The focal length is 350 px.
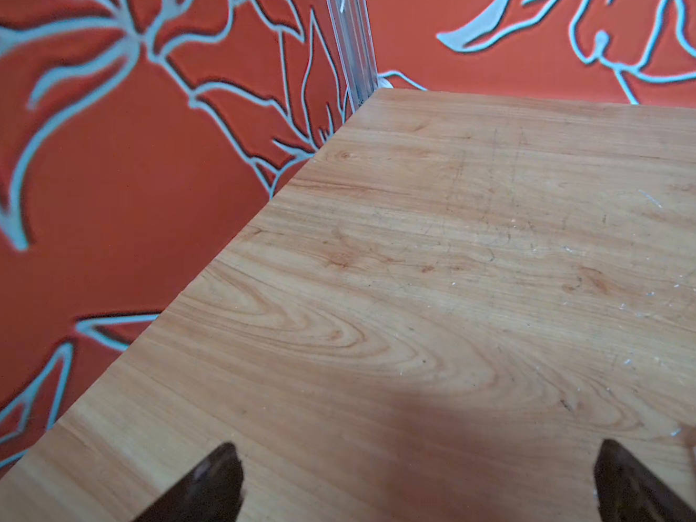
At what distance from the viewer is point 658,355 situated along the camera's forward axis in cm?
17.0

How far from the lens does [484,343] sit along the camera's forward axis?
0.206 metres

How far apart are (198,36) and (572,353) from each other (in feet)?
1.216

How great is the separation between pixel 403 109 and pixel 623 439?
385mm

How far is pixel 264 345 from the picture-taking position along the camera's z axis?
252 millimetres

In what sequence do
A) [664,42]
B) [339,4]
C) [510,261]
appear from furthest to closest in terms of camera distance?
[339,4] → [664,42] → [510,261]

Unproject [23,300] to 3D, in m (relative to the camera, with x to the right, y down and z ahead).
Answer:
(-0.205, 0.024, 0.274)

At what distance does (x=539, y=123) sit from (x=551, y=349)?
10.04 inches

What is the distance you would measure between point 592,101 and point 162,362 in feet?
1.501

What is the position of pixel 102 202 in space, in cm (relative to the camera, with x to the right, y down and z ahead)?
(-17.5, -4.0, 29.8)

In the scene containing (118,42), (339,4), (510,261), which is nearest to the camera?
(510,261)

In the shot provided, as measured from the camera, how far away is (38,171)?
265 millimetres

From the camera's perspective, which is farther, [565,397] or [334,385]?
[334,385]

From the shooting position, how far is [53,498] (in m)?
0.223

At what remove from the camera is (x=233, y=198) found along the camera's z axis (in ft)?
1.288

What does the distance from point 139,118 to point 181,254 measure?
4.36 inches

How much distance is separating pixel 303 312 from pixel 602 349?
7.59 inches

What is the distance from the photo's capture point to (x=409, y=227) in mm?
292

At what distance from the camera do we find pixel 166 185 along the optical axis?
13.11 inches

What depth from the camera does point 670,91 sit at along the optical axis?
12.76 inches

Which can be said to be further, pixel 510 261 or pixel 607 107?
pixel 607 107

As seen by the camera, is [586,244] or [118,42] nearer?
[586,244]

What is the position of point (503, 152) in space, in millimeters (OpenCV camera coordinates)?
(155, -100, 327)
